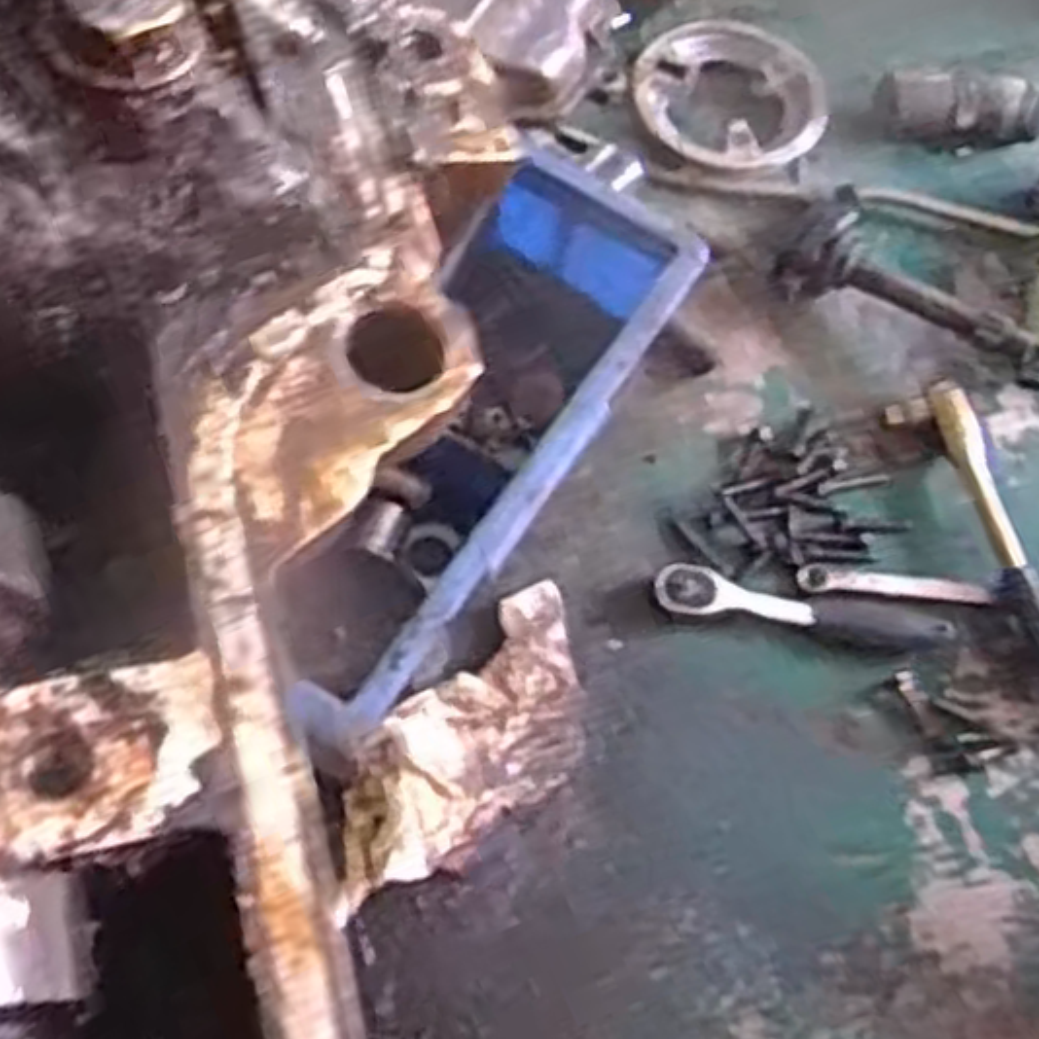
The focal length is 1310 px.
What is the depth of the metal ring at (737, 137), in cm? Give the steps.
Edge pixels: (629, 96), (827, 96)
Physical size ≈ 12.7 cm
Size in the image = 827 - 629 = 198 px
Depth = focal length × physical size / size in the image = 1310 × 12.7 / 198 = 84.0 cm
